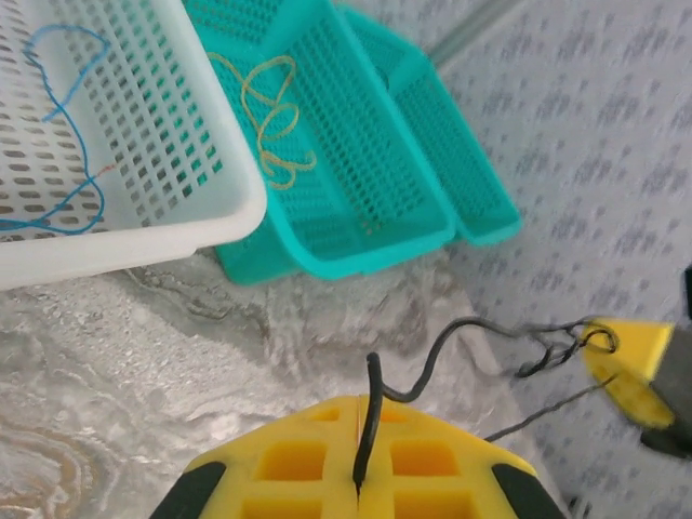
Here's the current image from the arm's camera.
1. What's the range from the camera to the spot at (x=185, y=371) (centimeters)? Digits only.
28.1
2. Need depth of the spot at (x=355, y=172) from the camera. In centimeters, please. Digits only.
49.2
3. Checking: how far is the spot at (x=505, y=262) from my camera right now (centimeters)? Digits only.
68.8
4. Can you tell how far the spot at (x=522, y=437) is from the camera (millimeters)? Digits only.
572
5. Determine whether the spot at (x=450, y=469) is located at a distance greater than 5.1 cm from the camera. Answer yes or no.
Yes
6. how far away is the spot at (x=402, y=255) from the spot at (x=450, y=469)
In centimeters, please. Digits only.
28.2
